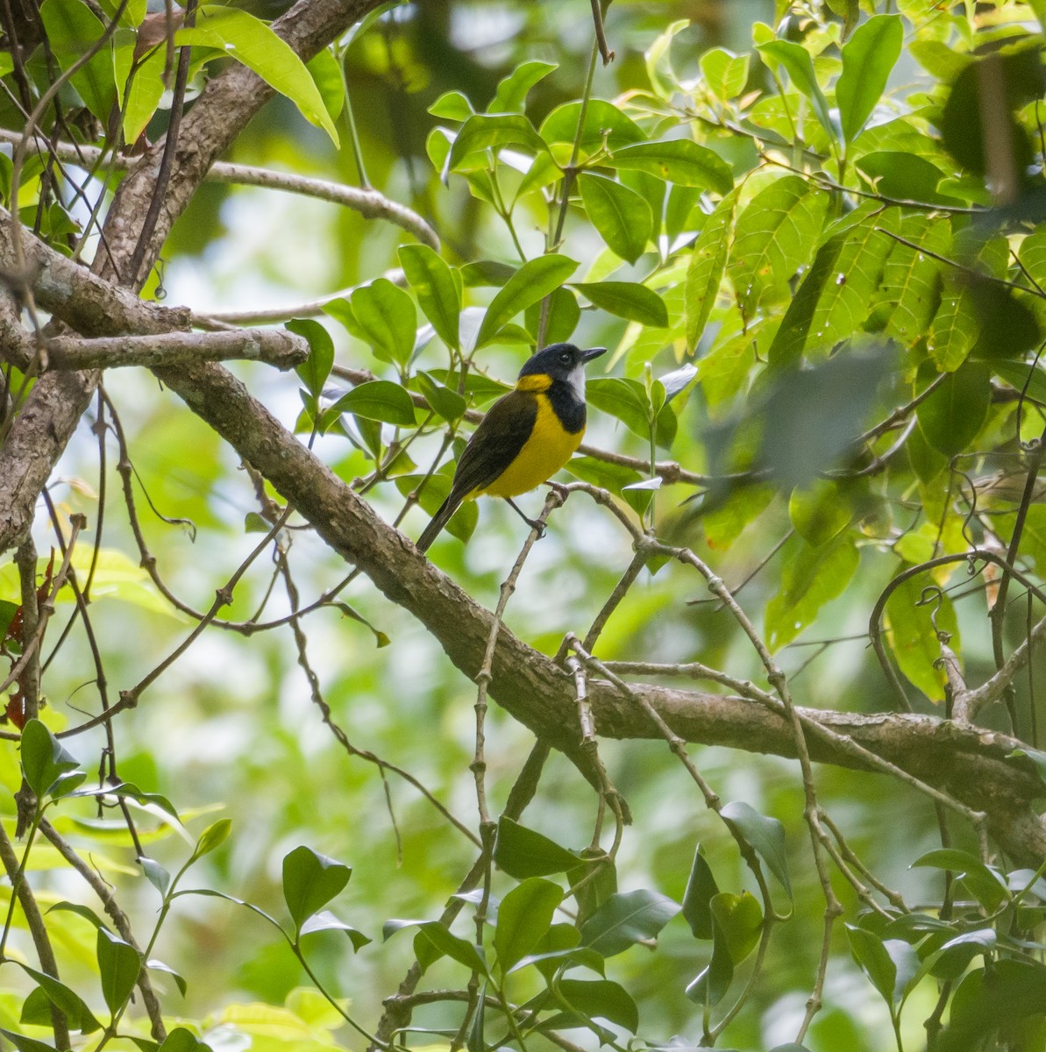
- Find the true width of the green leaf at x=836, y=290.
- 4.0 centimeters
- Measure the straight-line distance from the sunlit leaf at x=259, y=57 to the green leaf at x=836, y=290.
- 35.7 centimeters
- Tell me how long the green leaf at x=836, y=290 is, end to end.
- 10.9 centimeters
